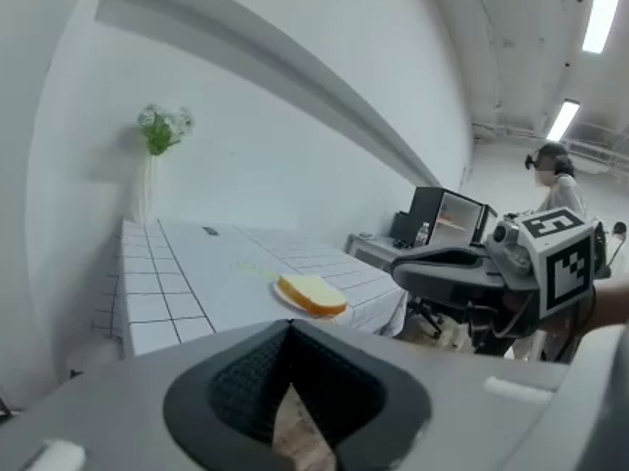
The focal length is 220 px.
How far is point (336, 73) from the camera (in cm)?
75.9
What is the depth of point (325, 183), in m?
1.116
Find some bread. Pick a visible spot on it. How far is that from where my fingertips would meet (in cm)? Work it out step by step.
Where the fingertips would meet: pixel (307, 318), depth ≈ 11.0 cm
Bread: pixel (306, 290), depth ≈ 42.4 cm
Ahead = object depth - fingertip depth = 42.4 - 11.0 = 31.4 cm
Right of the fingertips ≈ 2.0 cm
Down from the fingertips ≈ 9.3 cm
Straight-line distance = √(ahead² + right² + down²) = √(31.4² + 2.0² + 9.3²) = 32.8 cm
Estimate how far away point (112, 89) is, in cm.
45.3
